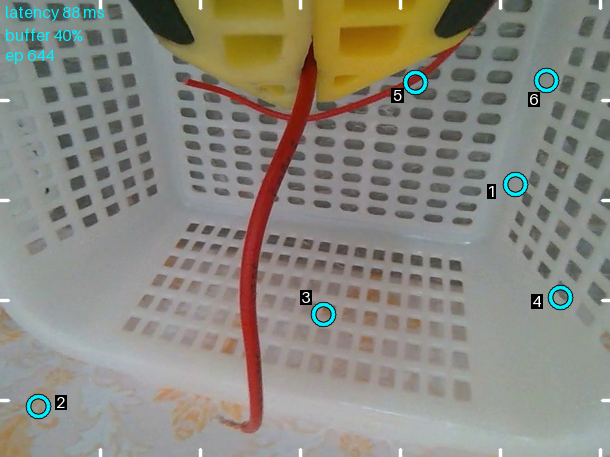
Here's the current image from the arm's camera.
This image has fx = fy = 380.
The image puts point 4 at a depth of 15.1 cm.
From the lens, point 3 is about 19.3 cm away.
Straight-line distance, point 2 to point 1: 24.5 cm.
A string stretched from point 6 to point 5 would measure 5.5 cm.
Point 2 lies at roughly 17.2 cm from the camera.
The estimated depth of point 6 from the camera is 16.1 cm.
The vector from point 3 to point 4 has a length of 10.3 cm.
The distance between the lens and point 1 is 18.4 cm.
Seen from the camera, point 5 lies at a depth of 17.6 cm.
